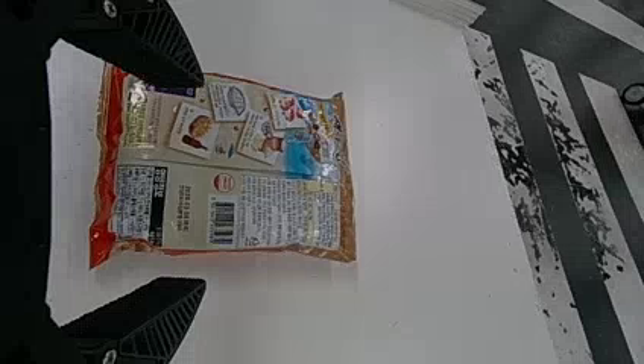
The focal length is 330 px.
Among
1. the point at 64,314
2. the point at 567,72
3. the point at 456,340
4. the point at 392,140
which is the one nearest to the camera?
the point at 64,314

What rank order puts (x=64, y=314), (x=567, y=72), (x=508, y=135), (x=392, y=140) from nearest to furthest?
1. (x=64, y=314)
2. (x=392, y=140)
3. (x=508, y=135)
4. (x=567, y=72)

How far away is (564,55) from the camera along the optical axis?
107.00 inches

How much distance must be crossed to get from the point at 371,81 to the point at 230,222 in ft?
0.939

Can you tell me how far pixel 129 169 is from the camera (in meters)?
0.231

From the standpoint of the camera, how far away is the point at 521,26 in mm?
2552

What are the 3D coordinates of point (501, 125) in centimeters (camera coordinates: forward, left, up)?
(191.4, -101.9, 32.5)

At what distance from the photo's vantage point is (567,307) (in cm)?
157.7

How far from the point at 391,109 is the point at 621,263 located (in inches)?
90.51

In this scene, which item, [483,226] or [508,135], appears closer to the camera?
[483,226]

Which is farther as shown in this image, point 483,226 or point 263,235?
point 483,226

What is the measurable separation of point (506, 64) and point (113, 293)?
8.420 ft

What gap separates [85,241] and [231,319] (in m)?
0.123

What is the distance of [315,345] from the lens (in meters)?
0.284

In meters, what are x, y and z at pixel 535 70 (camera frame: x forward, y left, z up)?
(2.374, -1.511, 0.801)

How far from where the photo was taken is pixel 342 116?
0.341m

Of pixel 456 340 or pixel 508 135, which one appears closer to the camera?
pixel 456 340

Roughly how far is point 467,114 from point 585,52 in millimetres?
3392

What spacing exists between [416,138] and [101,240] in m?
0.361

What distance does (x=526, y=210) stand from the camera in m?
1.717

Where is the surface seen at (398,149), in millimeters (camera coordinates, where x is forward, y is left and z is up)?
(416, -90, 39)

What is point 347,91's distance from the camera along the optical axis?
414 millimetres

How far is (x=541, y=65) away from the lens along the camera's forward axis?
244.4cm
